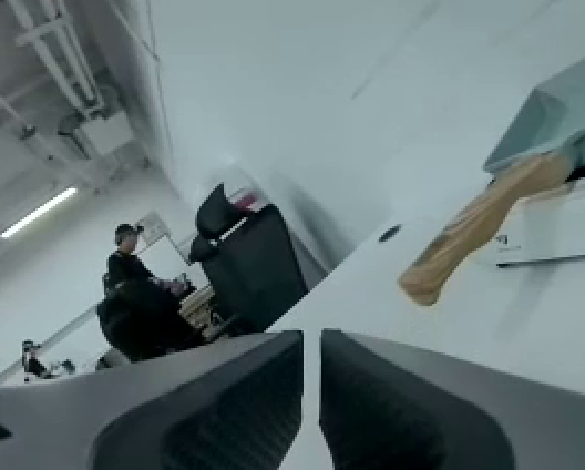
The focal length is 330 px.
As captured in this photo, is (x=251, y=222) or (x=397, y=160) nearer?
(x=397, y=160)

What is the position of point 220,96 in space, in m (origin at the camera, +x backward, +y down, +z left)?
(-1.201, -0.526, 0.285)

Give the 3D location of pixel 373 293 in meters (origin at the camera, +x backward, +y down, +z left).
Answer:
(-0.568, 0.103, -0.137)

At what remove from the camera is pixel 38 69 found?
7.433 ft

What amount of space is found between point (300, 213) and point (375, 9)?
948 mm

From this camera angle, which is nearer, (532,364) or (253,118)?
(532,364)

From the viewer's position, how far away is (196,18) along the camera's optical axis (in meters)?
0.95

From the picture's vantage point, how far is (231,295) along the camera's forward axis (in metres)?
1.67

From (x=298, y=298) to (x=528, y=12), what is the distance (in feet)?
3.73

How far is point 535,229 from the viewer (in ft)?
0.86

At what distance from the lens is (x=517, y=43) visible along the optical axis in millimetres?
346

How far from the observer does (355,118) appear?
2.402ft

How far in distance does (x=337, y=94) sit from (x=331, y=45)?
0.408ft

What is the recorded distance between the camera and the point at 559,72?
319 millimetres

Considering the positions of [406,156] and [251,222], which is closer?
[406,156]

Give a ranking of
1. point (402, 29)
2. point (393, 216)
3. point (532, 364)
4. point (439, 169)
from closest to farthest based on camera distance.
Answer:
point (532, 364)
point (402, 29)
point (439, 169)
point (393, 216)

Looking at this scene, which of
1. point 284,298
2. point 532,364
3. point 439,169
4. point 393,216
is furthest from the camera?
point 284,298

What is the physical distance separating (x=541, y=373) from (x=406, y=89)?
0.51m

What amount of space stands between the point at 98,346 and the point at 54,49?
3.53 metres

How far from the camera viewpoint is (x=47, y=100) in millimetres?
2574

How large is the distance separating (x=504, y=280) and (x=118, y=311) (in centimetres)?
206.0

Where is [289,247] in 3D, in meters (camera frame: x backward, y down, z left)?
(-1.233, 0.046, 0.012)

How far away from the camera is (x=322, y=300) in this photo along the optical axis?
2.353 ft
